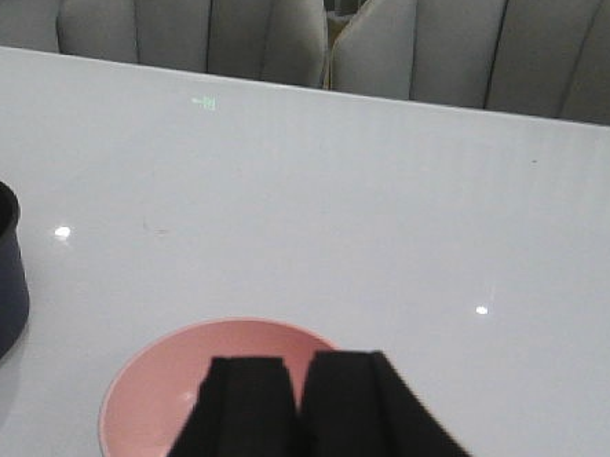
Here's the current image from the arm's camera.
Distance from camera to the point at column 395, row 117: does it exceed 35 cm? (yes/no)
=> yes
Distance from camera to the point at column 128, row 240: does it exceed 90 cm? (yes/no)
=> no
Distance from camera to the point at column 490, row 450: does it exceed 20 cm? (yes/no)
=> yes
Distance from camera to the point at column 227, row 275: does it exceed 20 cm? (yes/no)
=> yes
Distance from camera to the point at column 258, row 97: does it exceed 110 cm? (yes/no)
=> no
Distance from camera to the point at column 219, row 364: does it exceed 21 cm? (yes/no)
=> no
